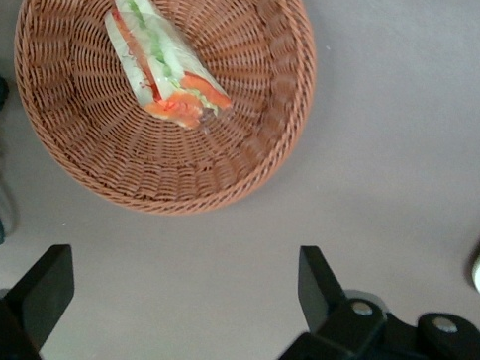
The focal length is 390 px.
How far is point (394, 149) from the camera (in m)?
0.413
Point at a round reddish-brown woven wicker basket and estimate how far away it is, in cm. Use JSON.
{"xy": [116, 152], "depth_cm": 43.8}
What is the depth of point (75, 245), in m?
0.497
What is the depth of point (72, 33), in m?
0.407
